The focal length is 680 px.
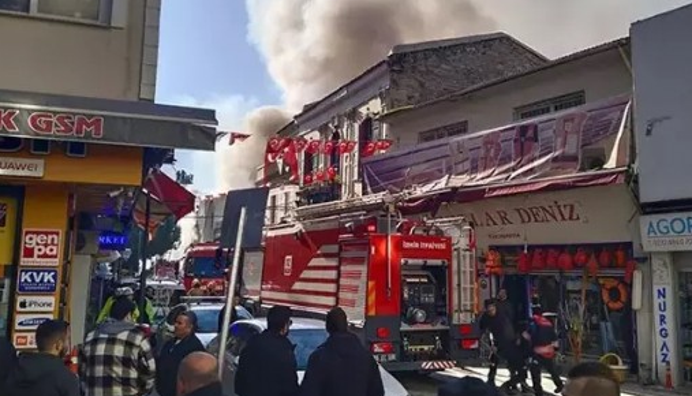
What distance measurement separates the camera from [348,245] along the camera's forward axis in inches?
544

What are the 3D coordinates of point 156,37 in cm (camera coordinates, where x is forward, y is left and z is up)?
(782, 217, 183)

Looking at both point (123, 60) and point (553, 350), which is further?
point (553, 350)

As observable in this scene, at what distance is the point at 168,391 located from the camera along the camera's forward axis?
6278mm

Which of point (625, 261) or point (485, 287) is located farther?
point (485, 287)

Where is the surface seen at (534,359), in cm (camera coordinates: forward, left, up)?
(1148, -316, -271)

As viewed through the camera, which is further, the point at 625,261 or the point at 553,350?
the point at 625,261

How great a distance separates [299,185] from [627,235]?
19.4 metres

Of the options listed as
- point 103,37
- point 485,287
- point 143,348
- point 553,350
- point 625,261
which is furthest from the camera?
point 485,287

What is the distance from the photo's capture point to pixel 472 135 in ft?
58.3

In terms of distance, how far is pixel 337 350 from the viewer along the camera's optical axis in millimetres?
5352

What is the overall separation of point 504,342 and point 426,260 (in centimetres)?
229

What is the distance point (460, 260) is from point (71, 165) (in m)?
8.68

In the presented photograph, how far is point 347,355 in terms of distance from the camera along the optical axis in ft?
17.5

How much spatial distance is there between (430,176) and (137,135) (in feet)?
43.5

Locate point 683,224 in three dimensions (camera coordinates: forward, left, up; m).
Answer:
(12.28, -6.12, -0.48)

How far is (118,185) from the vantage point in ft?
23.9

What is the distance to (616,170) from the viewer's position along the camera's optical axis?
13.2 metres

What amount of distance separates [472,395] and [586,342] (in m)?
12.8

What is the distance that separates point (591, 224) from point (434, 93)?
439 inches

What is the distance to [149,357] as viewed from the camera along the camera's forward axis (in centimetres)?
566

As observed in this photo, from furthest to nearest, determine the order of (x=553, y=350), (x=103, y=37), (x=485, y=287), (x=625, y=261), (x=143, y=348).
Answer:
(x=485, y=287) > (x=625, y=261) > (x=553, y=350) > (x=103, y=37) > (x=143, y=348)

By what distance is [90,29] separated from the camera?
25.0 ft
